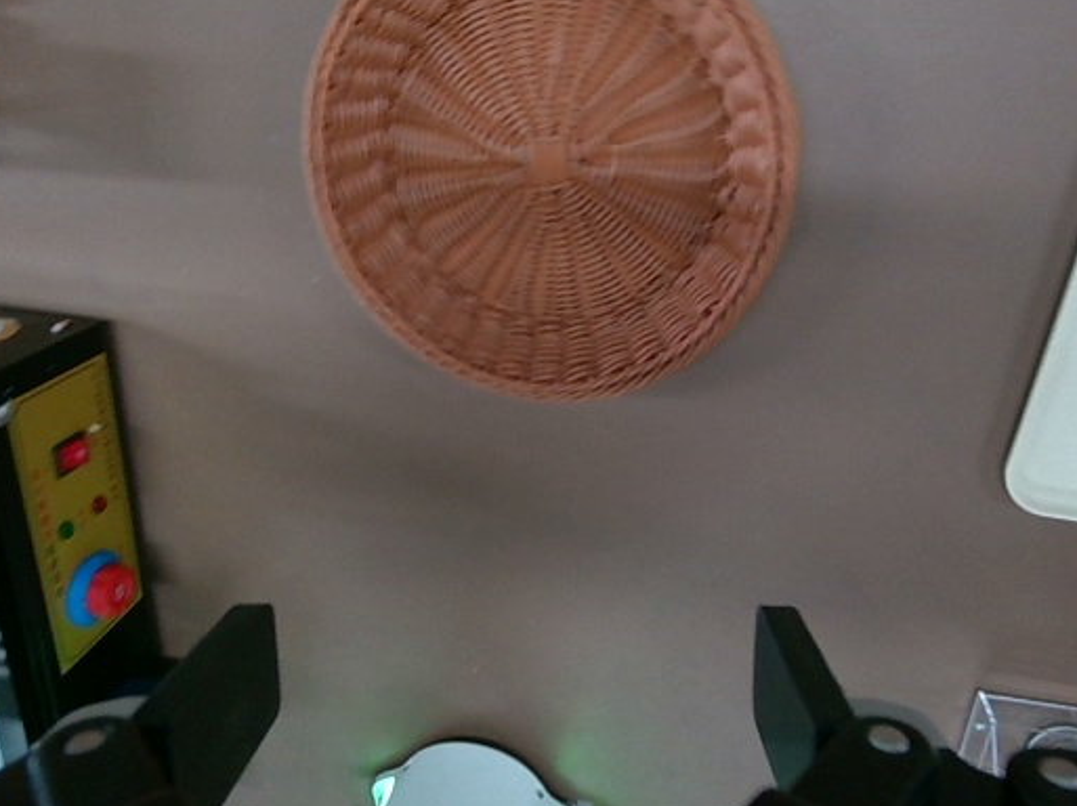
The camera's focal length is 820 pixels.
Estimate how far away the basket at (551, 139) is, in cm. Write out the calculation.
Real size ≈ 29.1 cm
Edges: (304, 122), (798, 167)
Size in pixels = √((798 − 304)² + (167 − 122)²) = 496 px
Depth = focal length × real size / size in pixels = 820 × 29.1 / 496 = 48.1 cm
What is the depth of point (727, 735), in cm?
67.7
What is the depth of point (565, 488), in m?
0.61
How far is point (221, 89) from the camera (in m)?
0.54
